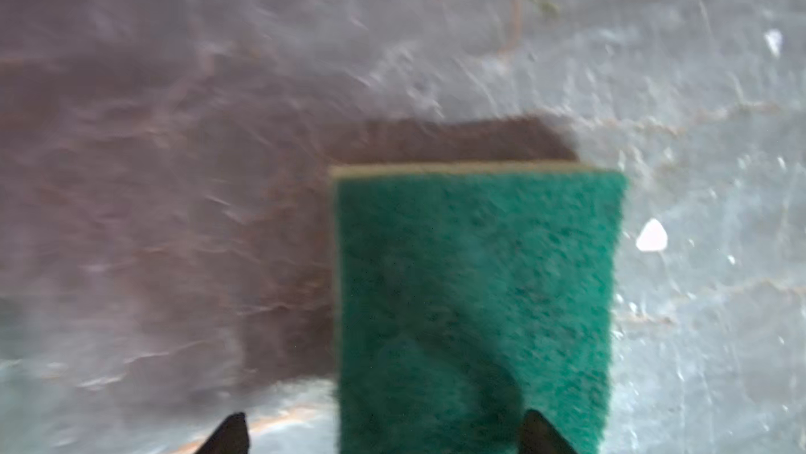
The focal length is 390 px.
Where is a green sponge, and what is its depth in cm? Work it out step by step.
Pixel: (476, 249)
Opposite edges: (340, 363), (609, 359)
Size in pixels = √((609 - 340)² + (363 - 359)²) = 269 px
Actual size ≈ 6.5 cm
Distance = focal length · actual size / size in pixels = 390 · 6.5 / 269 = 9.4 cm
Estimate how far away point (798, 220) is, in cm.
11.8
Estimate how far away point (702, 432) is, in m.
0.13
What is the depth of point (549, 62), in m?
0.10
